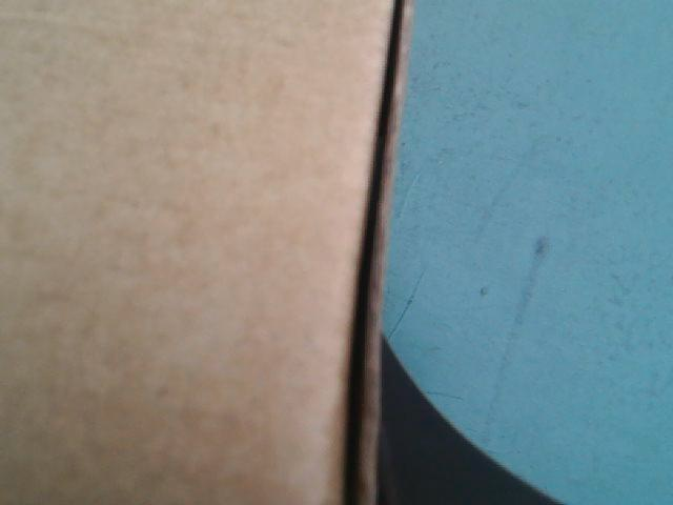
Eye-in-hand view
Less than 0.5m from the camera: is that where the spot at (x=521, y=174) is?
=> Yes
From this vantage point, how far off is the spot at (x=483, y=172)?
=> 0.274m
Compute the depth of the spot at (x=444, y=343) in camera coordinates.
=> 0.261m
